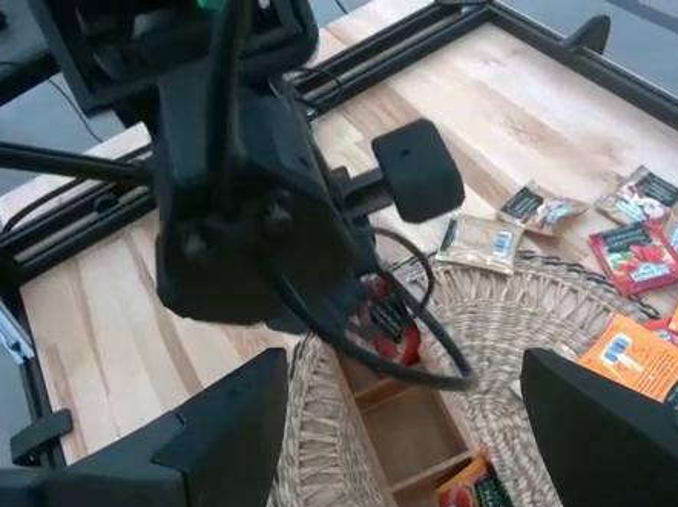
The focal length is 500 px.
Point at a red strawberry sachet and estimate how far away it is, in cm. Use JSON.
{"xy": [643, 267], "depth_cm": 46.3}
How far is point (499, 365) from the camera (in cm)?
44.1
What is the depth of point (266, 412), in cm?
8.9
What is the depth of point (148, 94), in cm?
16.3
